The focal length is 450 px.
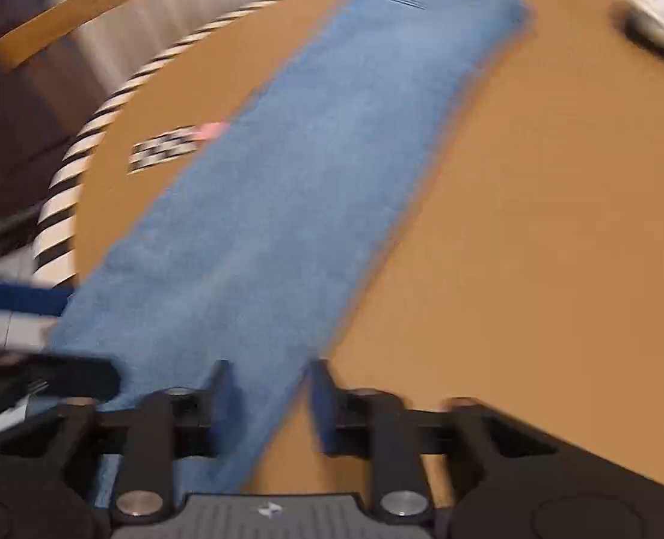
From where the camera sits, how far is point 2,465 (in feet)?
0.18

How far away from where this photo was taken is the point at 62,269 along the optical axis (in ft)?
1.03

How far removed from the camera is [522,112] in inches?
13.17

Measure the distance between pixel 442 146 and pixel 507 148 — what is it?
49 millimetres

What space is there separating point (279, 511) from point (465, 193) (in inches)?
10.30

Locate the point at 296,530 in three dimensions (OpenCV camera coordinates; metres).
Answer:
(-0.004, 0.038, 0.057)

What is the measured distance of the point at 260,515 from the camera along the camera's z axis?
6.0 cm

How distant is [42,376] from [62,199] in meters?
0.26

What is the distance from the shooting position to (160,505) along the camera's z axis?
0.190 ft

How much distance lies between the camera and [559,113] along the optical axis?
1.081ft

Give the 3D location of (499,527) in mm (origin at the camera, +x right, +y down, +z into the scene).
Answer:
(26, 38, 55)

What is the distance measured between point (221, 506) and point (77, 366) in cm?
18.0

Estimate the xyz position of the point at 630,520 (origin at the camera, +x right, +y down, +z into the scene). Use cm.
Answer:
(4.9, 3.9, 5.2)

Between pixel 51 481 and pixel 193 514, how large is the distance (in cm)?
2.4

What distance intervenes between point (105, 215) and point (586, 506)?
1.247 ft

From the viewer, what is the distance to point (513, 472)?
6.8 cm

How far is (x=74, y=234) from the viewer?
0.34 metres

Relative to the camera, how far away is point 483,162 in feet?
0.99
